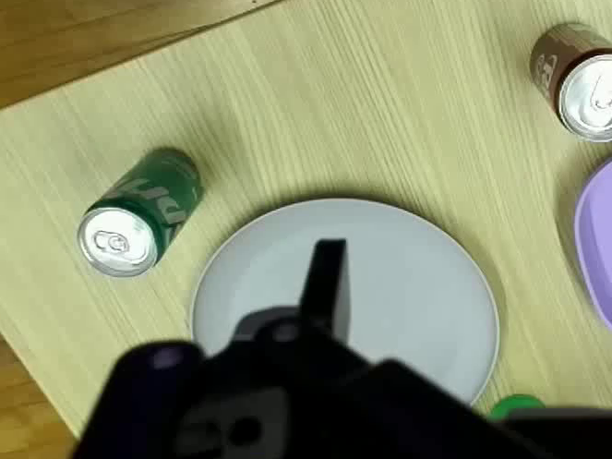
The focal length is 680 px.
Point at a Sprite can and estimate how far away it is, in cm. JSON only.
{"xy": [133, 223], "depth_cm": 45.0}
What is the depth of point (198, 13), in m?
1.34
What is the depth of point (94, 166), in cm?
55.0
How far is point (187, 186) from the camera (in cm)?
51.5
